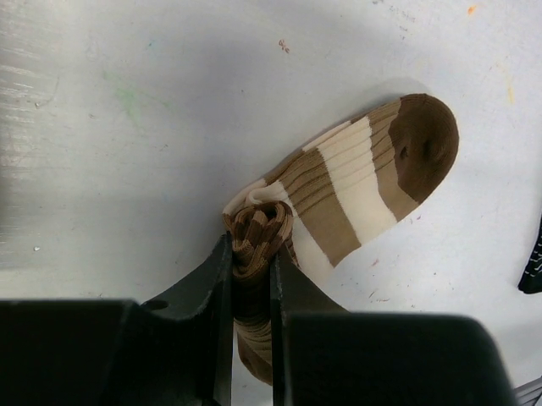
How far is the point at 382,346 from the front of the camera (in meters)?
0.03

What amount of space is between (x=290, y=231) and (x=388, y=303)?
0.14 m

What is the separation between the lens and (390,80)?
0.16m

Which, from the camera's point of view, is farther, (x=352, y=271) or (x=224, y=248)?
(x=352, y=271)

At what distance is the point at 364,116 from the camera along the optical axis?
0.511ft

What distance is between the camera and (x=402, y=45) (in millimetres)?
156

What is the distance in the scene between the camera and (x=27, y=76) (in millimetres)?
103

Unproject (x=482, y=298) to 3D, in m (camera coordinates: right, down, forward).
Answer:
(0.203, 0.089, 0.313)

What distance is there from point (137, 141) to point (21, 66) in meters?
0.04

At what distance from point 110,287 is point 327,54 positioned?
0.14m

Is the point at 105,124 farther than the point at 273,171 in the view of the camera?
No

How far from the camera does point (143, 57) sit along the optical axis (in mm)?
114

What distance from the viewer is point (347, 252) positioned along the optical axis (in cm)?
19.1

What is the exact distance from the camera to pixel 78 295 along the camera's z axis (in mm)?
140

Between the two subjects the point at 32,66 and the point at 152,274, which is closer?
the point at 32,66

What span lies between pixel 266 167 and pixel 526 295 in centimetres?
36.8

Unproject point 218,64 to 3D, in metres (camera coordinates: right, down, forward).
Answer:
(-0.020, -0.053, 0.125)

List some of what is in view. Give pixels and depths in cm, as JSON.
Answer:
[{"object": "striped sock", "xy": [356, 173], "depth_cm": 16.7}]
